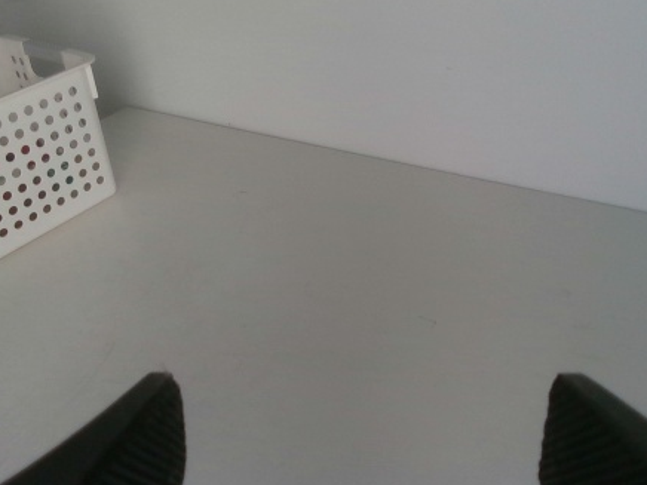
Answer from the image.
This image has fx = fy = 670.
Taking depth into account, the surface at (85,364) and the surface at (293,159) are 34.3 cm apart.
The 3D distance between the surface at (309,272) and the surface at (638,464) comes to 48.3 cm.
Comparing the surface at (293,159) with the surface at (638,464), the nearer to the camera is the surface at (638,464).
The nearer to the camera, of the surface at (309,272) and the surface at (358,92), is the surface at (309,272).
Comparing the surface at (85,364) with the surface at (166,86), the object at greater depth is the surface at (166,86).
